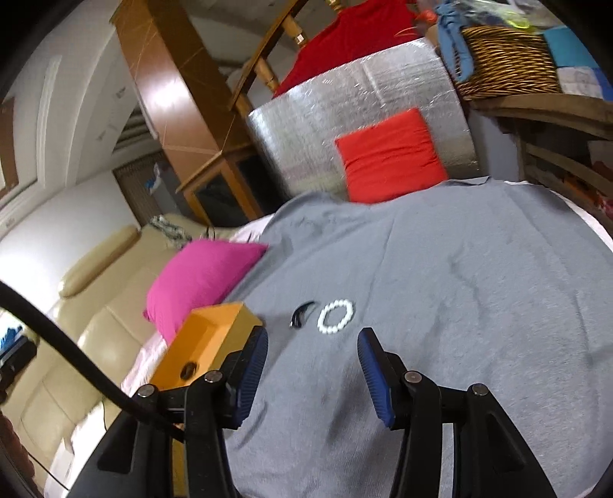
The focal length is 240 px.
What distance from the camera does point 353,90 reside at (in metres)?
0.793

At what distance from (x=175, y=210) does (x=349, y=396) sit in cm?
464.6

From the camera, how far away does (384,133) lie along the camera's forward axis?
32.18 inches

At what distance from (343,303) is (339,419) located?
0.200 m

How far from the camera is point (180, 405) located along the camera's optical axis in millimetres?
65

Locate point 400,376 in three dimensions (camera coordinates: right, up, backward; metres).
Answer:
(0.034, -0.040, -0.078)

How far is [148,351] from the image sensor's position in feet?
2.045

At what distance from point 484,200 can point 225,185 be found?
1092mm

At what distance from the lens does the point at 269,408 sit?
11.08 inches

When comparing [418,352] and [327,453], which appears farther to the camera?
[418,352]

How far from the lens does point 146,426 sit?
0.049 meters

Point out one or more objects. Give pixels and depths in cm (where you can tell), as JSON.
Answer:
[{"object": "grey cloth", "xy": [459, 306], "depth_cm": 27.0}, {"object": "white round-bead bracelet", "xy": [336, 310]}]

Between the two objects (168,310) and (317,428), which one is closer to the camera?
(317,428)

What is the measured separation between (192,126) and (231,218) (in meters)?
0.552

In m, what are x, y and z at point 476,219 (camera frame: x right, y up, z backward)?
(0.352, 0.108, -0.402)

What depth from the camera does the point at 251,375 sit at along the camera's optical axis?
8.9 cm

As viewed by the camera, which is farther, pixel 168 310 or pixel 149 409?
pixel 168 310

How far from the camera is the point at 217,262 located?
24.82 inches
